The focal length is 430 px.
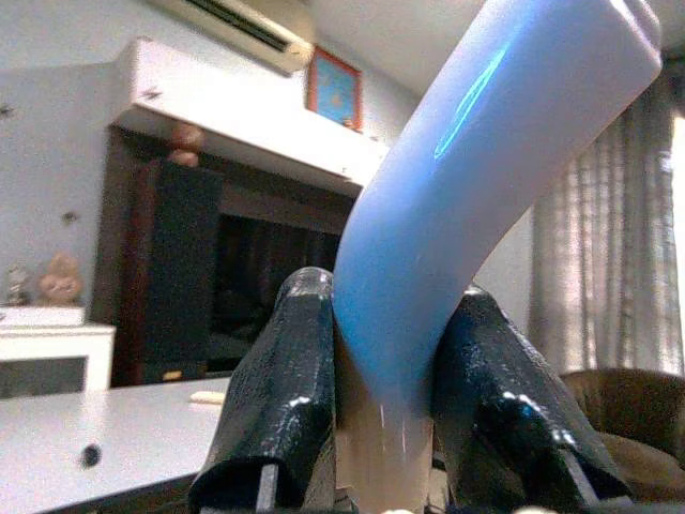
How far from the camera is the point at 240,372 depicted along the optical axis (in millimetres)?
63

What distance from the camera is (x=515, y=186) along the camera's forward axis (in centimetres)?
6.3

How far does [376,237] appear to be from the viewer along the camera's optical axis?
0.220 feet

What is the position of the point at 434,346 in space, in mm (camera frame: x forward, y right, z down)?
(72, 15, 16)

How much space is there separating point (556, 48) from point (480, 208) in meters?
0.023

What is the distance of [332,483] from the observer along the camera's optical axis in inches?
2.59

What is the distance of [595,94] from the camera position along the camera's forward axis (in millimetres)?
60

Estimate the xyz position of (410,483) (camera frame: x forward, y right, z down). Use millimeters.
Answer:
(87, 14, 46)

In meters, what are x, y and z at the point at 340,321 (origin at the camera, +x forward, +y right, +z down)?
(0.073, 0.000, 0.012)

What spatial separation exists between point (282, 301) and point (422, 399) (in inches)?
1.20

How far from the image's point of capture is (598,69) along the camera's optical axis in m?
0.058

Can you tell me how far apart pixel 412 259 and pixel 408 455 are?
0.134ft

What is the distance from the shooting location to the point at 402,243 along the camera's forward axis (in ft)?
0.214

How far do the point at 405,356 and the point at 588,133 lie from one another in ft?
0.143

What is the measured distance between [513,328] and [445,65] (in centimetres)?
4.5

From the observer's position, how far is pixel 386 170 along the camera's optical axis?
0.068 m

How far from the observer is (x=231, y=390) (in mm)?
61
